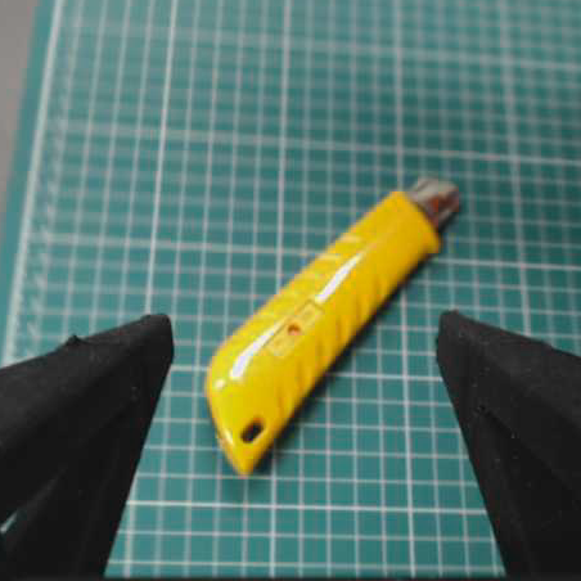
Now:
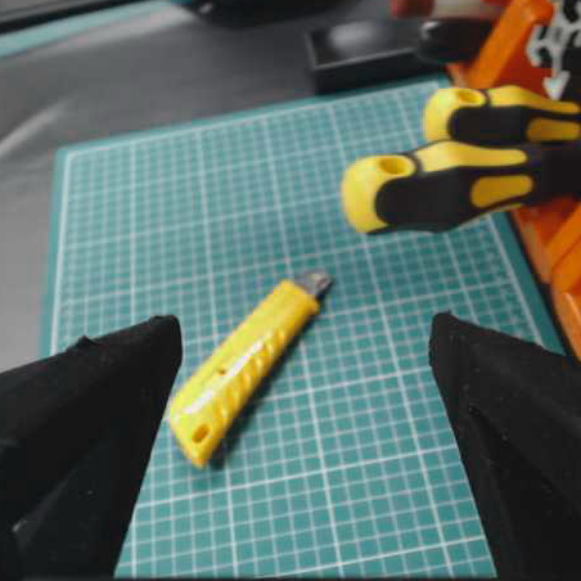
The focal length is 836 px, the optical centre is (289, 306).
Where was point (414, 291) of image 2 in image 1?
[570, 254]
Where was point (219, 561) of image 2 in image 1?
out of view
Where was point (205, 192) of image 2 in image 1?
out of view
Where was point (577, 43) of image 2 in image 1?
out of view
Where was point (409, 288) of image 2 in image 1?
[564, 248]
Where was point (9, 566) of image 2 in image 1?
on the gripper
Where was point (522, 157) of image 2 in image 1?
out of view
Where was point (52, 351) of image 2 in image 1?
[25, 208]
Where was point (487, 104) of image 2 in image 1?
out of view
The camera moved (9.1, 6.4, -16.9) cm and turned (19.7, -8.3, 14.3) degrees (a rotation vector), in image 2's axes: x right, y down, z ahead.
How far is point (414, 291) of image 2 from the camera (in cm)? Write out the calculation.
Match in image 1: (570, 254)
Lens distortion: small
Corrected for the turn = (570, 254) rotated by (-19.7, 8.3, -14.3) degrees = (735, 459)
Parallax in x = 735 − 414 = 321 px
Pixels from centre = 735 − 289 = 446 px
Depth = (focal length × move right − pixels from centre × move ahead) ÷ parallax = (836 × 9.1 − 446 × (-16.9)) ÷ 321 = (7607.6 − (-7537.4)) ÷ 321 = 15145 ÷ 321 = 47.2 cm
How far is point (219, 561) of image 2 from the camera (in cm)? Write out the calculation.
Match in image 1: out of view, so can't triangulate
Depth ≈ 38.8 cm
